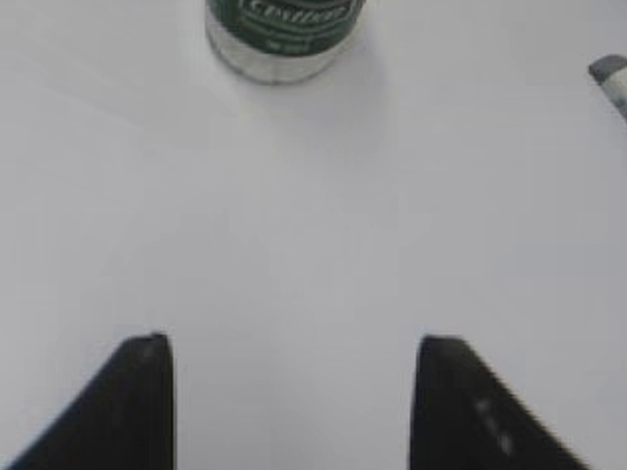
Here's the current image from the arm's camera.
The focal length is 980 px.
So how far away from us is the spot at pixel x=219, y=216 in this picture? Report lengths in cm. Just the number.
37.4

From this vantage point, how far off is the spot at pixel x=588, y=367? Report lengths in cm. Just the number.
38.2

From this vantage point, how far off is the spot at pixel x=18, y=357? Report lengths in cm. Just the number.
34.2

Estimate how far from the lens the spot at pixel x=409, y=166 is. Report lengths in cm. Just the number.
39.6

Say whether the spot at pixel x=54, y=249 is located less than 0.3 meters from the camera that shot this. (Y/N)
N

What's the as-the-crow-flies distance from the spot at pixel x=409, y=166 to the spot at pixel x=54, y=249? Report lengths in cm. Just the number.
14.3

